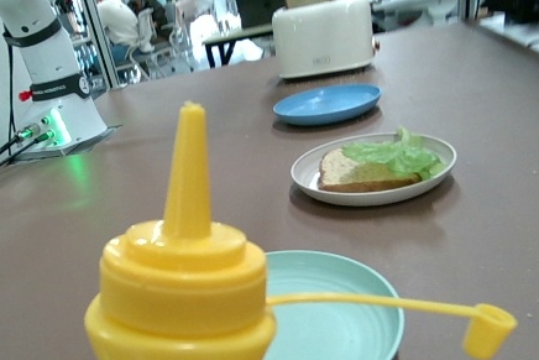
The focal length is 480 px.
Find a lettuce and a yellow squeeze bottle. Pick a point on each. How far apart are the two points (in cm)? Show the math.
Lettuce: pixel (404, 156), depth ≈ 54.0 cm
Yellow squeeze bottle: pixel (179, 321), depth ≈ 11.3 cm
Difference across the image ≈ 25.6 cm
Depth difference = 54.0 - 11.3 = 42.7 cm
Straight-line distance = √(difference across the image² + depth difference²) = √(25.6² + 42.7²) = 49.8 cm
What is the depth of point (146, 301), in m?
0.113
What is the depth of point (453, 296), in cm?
39.0
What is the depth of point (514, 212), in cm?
48.0
